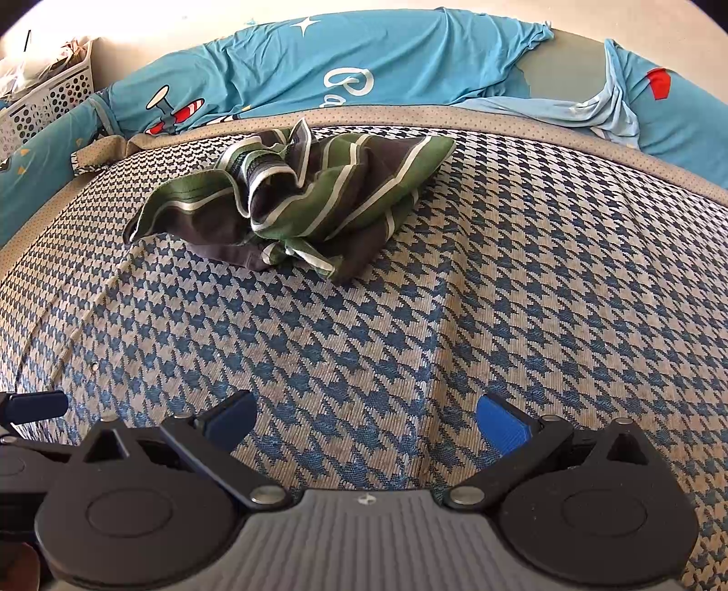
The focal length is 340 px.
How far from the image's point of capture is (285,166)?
7.82 inches

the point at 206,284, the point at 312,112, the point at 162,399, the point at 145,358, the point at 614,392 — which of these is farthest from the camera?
the point at 312,112

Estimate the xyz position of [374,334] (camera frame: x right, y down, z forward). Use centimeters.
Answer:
(0.5, 1.2, 22.3)

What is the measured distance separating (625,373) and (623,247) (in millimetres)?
136

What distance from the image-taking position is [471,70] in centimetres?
36.1

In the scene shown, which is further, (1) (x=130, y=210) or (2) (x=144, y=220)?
(1) (x=130, y=210)

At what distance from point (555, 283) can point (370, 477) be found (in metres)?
0.193

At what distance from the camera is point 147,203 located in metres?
0.205

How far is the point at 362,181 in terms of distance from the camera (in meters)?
0.254

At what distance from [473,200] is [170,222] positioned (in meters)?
0.265

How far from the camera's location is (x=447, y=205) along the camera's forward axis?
11.35 inches

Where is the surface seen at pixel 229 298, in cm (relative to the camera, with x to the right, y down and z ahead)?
(-10.8, -1.4, 25.3)

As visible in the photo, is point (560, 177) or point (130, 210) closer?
point (560, 177)

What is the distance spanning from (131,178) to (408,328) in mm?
523

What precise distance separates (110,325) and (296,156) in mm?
222

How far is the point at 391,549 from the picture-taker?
0.042 m

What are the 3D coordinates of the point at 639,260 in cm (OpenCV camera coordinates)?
(25.0, -5.1, 23.5)

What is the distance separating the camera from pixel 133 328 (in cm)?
24.0

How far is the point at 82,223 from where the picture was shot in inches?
14.61

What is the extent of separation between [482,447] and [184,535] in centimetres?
16.1

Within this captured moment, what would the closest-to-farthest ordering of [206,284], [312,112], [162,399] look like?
[162,399]
[206,284]
[312,112]

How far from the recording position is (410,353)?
0.689ft

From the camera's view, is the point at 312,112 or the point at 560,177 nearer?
the point at 560,177
